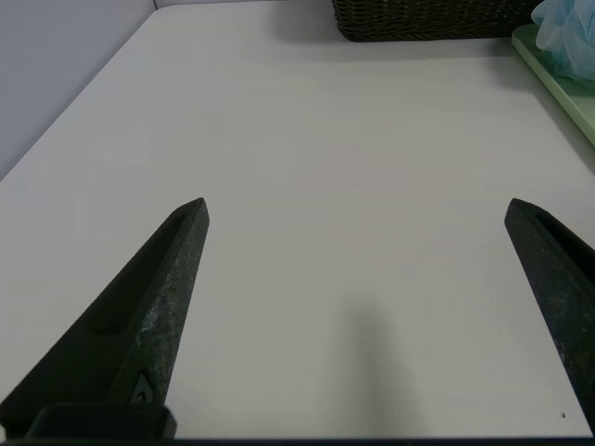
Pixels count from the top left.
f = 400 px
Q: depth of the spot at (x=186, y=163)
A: 0.302 metres
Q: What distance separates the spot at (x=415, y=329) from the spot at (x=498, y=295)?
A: 0.049 metres
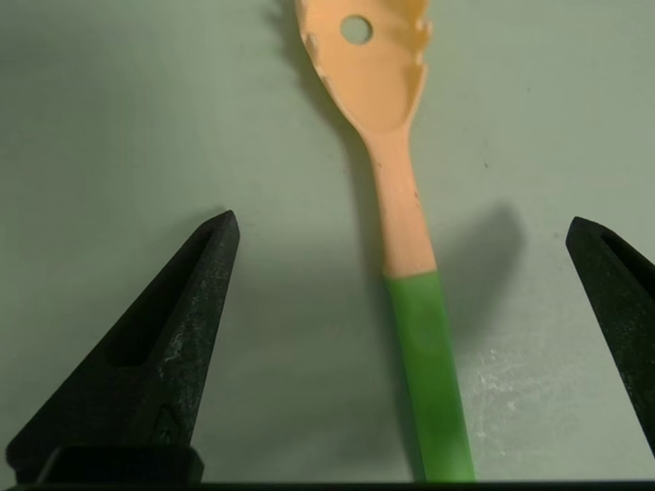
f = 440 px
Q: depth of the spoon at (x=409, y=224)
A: 0.116 metres
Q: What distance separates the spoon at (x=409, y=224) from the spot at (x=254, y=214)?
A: 0.042 metres
